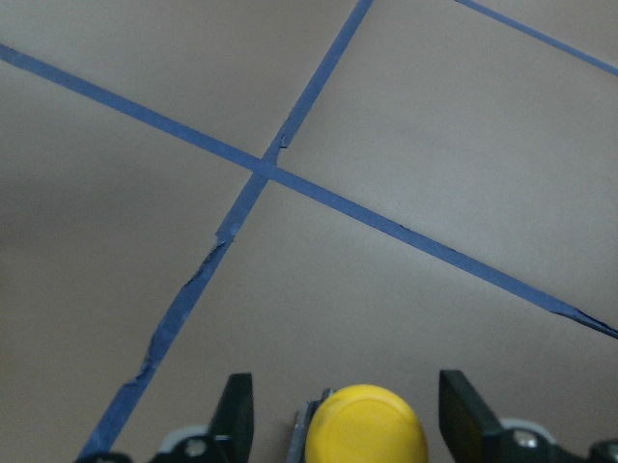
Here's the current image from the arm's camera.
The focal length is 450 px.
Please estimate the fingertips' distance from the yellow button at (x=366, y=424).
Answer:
0.026 metres
